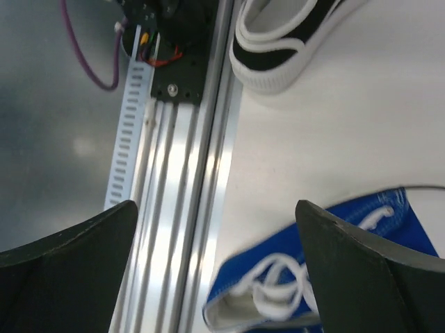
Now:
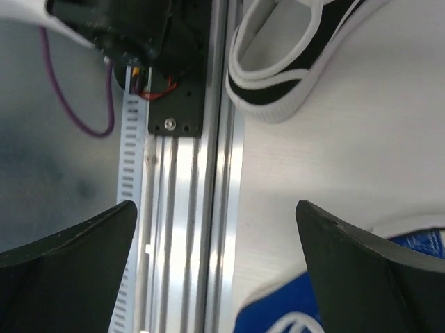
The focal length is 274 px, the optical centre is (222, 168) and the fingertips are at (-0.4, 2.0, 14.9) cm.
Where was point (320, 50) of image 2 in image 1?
[317, 26]
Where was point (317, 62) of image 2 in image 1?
[313, 38]
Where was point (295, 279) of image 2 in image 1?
[278, 232]
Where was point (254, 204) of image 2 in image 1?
[244, 169]
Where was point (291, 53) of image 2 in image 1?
[293, 21]
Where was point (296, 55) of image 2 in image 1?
[297, 23]
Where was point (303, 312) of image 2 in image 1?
[283, 253]
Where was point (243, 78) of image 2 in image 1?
[248, 39]
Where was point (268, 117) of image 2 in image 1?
[264, 85]
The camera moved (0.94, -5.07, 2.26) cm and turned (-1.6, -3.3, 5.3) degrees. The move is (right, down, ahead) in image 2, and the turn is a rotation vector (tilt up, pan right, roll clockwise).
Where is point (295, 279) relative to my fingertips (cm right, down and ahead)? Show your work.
Same point in image 1: (278, 232)
Lens distortion: small
Without the rotation = (278, 232) rotated by (1.6, 3.3, -5.3) degrees = (300, 219)
Shift in y = 219 - 279 = -60 px
Pixels from centre = 219 - 168 = 51 px
Depth = (focal length * move down - pixels from centre * move ahead) / shift = (274 * (-5.07) - 51 * 2.26) / (-60) = (-1389.18 - 115.26) / (-60) = -1504.44 / (-60) = 25.1 cm
Right of the camera = (x - centre x) * depth / focal length = (295 - 222) * 25.1 / 274 = 6.7 cm
Down from the camera = (y - centre y) * depth / focal length = (279 - 168) * 25.1 / 274 = 10.2 cm
From the fingertips = (right, down, depth) - fingertips = (6.7, 10.2, 25.1) - (-0.4, 2.0, 14.9) = (7.1, 8.2, 10.2) cm
Between the fingers? no
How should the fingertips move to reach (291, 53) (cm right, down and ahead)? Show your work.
Same point in image 1: (293, 21)
Lens distortion: small
Without the rotation = (293, 21) rotated by (1.6, 3.3, -5.3) degrees = (297, 2)
Shift in y = 2 - 53 = -51 px
Pixels from centre = 2 - 168 = -166 px
Depth = (focal length * move down - pixels from centre * move ahead) / shift = (274 * (-5.07) - (-166) * 2.26) / (-51) = (-1389.18 - (-375.16)) / (-51) = -1014.02 / (-51) = 19.9 cm
Right of the camera = (x - centre x) * depth / focal length = (291 - 222) * 19.9 / 274 = 5.0 cm
Down from the camera = (y - centre y) * depth / focal length = (53 - 168) * 19.9 / 274 = -8.4 cm
From the fingertips = (right, down, depth) - fingertips = (5.0, -8.4, 19.9) - (-0.4, 2.0, 14.9) = (5.4, -10.4, 5.0) cm
Between the fingers? no
